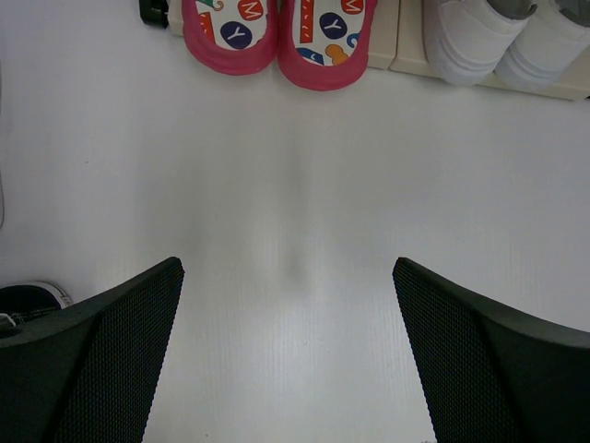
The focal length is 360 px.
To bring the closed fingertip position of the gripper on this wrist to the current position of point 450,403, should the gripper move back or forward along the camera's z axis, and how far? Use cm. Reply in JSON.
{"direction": "back", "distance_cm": 4.7}

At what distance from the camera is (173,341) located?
34.5 cm

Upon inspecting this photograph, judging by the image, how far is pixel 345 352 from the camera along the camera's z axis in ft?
1.190

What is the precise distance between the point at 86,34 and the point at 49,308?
0.875ft

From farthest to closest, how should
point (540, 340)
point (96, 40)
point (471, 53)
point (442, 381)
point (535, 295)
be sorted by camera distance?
point (535, 295) → point (96, 40) → point (471, 53) → point (442, 381) → point (540, 340)

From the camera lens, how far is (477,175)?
393 millimetres

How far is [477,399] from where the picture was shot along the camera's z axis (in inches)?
3.46

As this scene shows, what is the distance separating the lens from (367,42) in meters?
0.335

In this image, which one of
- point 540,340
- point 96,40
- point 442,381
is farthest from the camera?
point 96,40

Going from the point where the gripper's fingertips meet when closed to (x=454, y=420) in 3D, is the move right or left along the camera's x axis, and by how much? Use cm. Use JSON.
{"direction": "right", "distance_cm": 4.8}

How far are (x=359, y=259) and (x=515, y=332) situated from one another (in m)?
0.298

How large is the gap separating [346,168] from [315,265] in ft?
0.345

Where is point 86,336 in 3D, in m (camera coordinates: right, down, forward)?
(-0.048, 0.026, 0.081)

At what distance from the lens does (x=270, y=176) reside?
36.8 cm

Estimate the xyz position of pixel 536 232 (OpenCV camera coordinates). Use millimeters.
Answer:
(265, 9, 396)

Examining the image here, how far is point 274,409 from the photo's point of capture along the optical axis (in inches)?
13.81

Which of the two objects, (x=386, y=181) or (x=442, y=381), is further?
(x=386, y=181)

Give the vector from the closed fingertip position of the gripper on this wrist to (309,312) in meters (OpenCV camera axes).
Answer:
(0.017, 0.070, 0.212)

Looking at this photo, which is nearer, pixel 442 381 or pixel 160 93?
pixel 442 381

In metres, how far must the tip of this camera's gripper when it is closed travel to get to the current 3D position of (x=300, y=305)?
0.221

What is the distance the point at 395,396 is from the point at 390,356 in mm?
40

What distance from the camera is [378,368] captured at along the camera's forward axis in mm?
365

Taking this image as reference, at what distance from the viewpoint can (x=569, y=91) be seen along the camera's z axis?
1.288ft

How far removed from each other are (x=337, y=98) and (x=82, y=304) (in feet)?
1.116

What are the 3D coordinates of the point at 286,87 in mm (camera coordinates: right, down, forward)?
(-10, -142, 377)

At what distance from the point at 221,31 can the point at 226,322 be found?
263 millimetres
